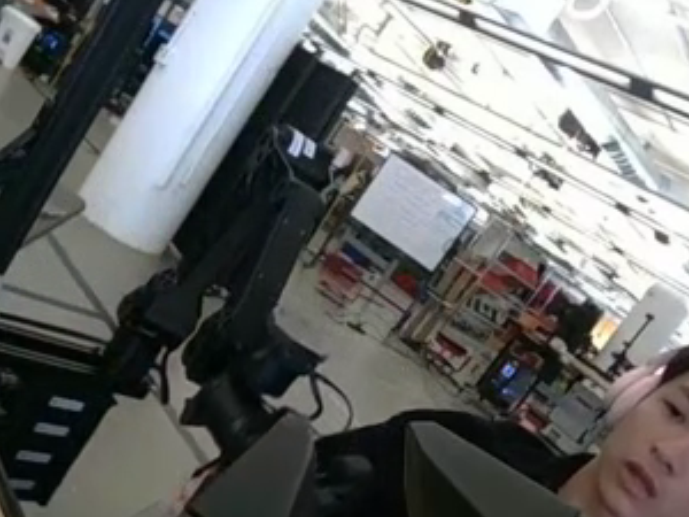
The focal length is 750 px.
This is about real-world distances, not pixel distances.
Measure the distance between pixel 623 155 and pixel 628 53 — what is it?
57.8 centimetres

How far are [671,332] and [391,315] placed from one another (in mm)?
1489

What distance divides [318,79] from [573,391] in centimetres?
208.6

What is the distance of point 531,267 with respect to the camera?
13.712ft

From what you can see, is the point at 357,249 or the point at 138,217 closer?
the point at 138,217

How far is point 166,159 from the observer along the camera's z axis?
336.0 cm

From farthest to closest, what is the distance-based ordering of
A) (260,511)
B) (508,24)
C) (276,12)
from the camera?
(508,24)
(276,12)
(260,511)

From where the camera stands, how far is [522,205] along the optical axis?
440.8 cm

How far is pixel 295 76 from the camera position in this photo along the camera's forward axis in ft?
11.400

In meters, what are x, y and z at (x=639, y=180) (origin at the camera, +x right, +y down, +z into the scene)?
(1.594, -0.415, 4.195)

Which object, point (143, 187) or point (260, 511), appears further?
point (143, 187)

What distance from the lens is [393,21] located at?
14.648 ft

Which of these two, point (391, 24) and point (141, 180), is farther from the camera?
point (391, 24)

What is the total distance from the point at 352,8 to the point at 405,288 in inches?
66.33

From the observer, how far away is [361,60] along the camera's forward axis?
14.842ft

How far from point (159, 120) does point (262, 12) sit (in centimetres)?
65.2

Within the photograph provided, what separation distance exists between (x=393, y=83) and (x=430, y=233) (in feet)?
3.142

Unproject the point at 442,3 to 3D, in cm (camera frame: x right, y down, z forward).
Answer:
(52.6, -139.2, 425.1)

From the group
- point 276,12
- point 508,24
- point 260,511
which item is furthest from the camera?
point 508,24

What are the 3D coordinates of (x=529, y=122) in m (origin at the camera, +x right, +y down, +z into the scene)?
(1.048, -0.767, 4.415)

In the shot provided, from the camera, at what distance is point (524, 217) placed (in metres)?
4.405

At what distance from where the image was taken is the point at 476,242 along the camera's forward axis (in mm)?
4221

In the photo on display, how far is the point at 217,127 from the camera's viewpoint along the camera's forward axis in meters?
3.398
